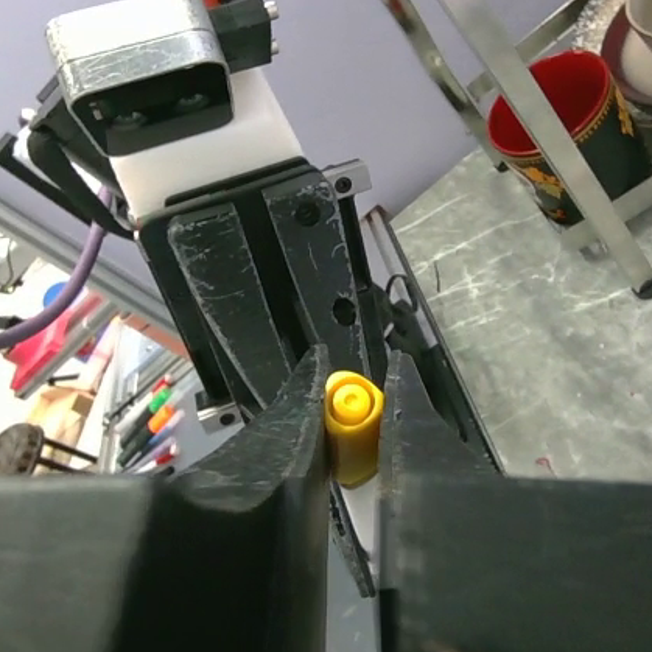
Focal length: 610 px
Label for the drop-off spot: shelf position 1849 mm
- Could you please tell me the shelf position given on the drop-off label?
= 1849 mm
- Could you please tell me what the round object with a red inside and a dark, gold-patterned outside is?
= It looks like a cup or similar round container.
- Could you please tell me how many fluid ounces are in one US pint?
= 16 fluid ounces
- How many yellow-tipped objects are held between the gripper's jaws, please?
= One
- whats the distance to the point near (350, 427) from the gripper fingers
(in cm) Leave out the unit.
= 3.9
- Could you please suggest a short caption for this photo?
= Robot gripper holding a yellow-capped marker
